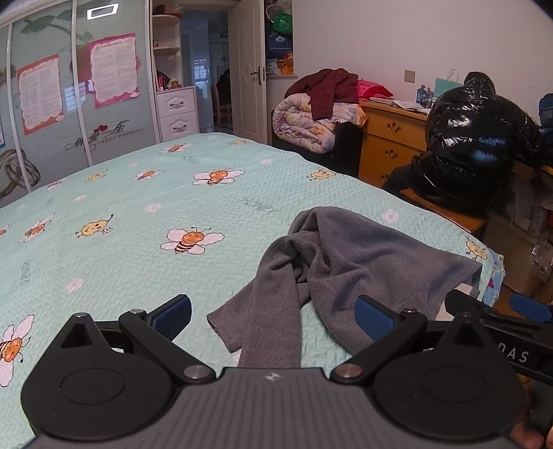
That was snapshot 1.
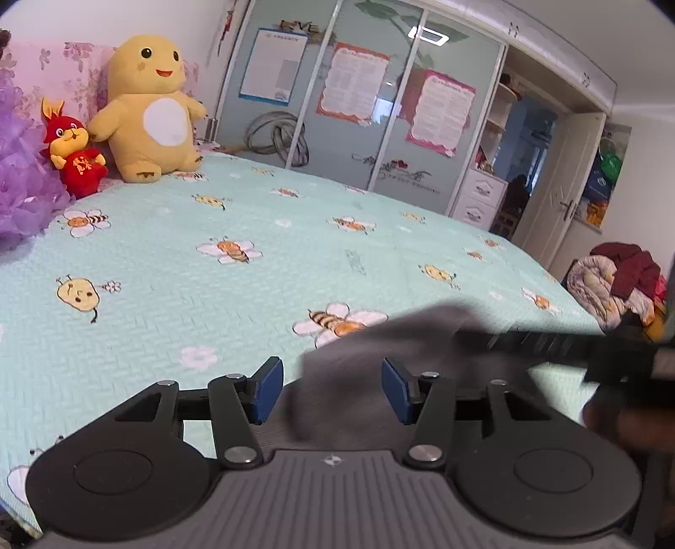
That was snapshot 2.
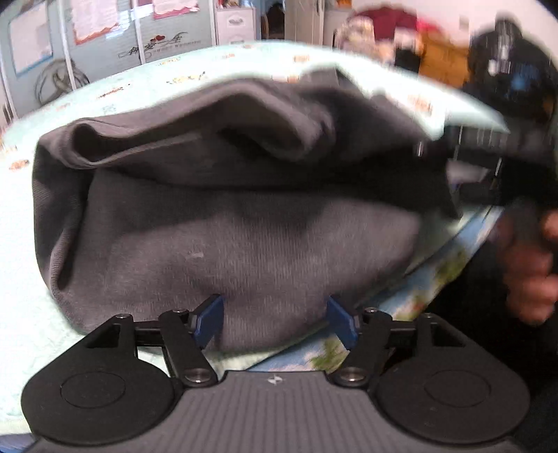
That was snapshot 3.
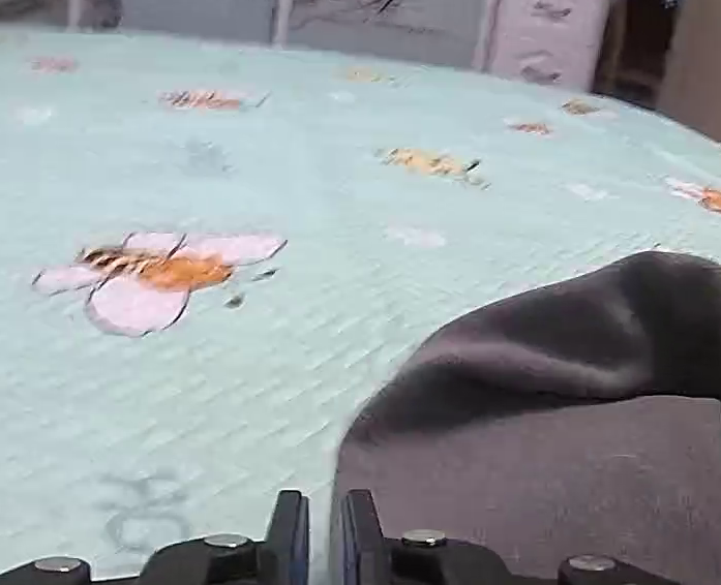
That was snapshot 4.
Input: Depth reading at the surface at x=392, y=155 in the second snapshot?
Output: About 2.19 metres.
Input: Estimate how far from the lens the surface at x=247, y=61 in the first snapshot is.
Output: About 2.29 metres.
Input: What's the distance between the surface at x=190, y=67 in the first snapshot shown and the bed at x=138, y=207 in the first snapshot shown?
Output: About 3.91 metres.
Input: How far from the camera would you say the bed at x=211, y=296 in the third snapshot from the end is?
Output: About 0.50 metres.
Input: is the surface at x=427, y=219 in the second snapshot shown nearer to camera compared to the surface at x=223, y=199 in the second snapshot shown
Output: Nope.
